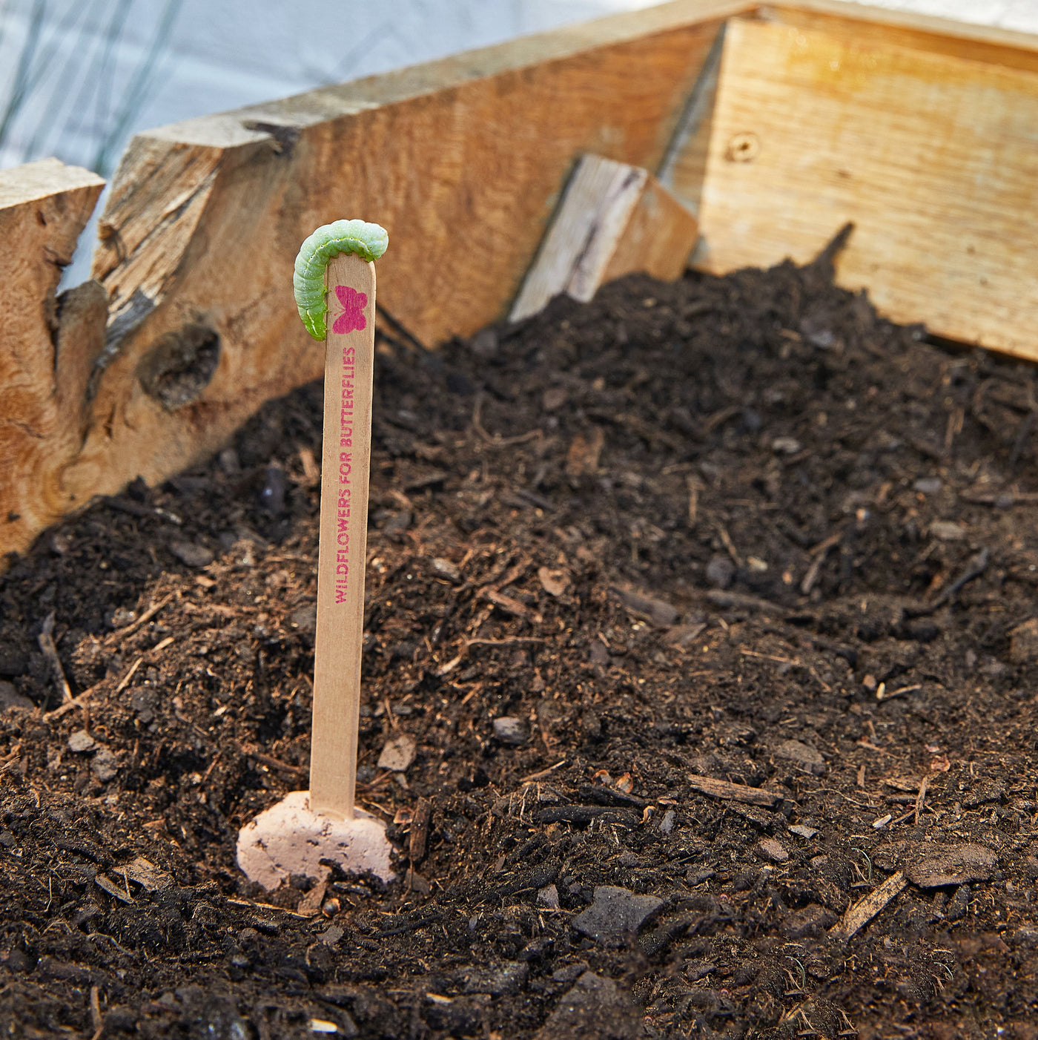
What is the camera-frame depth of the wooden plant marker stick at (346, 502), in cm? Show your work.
Edge pixels: (353, 252), (332, 818)
Actual size across the line of sight ≈ 10.1 cm
Size in the image = √((353 - 332)² + (818 - 252)²) = 566 px
Focal length ≈ 1840 px
Distance = focal length × actual size / size in the image = 1840 × 10.1 / 566 = 32.8 cm
